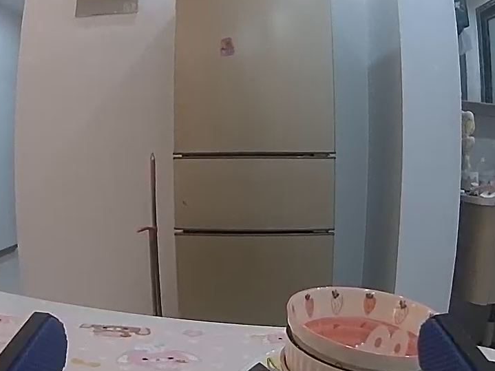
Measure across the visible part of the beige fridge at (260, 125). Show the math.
Physical size ≈ 51.0 cm
Edge pixels: (175, 124), (333, 126)
Size in the image = √((333 − 175)² + (126 − 124)²) = 158 px
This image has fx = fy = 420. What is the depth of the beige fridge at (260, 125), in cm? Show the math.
Depth = focal length × physical size / size in the image = 420 × 51.0 / 158 = 135.6 cm
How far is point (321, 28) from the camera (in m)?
1.306
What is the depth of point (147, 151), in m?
1.843
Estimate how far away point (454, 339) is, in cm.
8.9
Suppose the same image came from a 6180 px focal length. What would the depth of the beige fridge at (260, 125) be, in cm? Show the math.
Depth = focal length × physical size / size in the image = 6180 × 51.0 / 158 = 1994.8 cm
